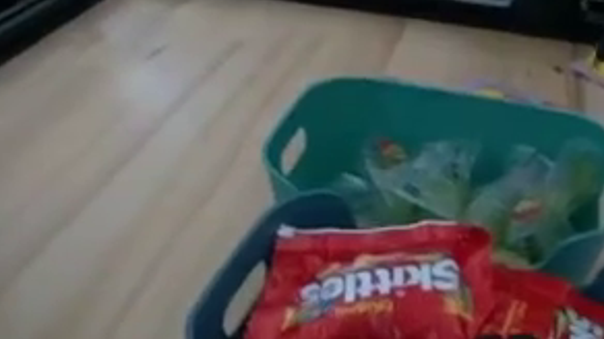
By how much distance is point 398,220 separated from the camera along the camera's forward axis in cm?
29.4

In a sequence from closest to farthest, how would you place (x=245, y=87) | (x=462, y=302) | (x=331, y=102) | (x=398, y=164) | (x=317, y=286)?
(x=462, y=302) → (x=317, y=286) → (x=398, y=164) → (x=331, y=102) → (x=245, y=87)

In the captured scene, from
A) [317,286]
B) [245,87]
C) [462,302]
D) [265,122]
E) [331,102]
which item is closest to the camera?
[462,302]

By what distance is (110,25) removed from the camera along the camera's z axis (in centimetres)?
56.0

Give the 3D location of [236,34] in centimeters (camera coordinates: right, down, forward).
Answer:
(-4.7, -10.3, 55.4)

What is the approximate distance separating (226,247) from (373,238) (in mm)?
110

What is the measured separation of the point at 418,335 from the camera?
0.202 m

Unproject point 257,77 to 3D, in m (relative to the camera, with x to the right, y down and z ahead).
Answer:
(-0.028, -0.062, 0.488)

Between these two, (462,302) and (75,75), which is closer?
(462,302)

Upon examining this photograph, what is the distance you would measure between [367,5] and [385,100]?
0.881 ft

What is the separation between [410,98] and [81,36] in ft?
0.975

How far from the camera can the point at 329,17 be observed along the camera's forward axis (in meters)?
0.583

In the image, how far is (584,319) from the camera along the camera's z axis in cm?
21.8

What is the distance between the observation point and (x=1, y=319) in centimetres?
29.9

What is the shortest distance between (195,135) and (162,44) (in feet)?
0.444

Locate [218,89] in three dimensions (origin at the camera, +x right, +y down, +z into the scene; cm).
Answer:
(-5.3, -5.1, 47.2)

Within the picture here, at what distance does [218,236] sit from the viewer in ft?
1.120

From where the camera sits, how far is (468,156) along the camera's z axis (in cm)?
33.2

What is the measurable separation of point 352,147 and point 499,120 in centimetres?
7.7

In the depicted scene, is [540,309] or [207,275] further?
[207,275]

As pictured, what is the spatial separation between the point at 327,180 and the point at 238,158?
0.071 metres

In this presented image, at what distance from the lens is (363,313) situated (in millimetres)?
212
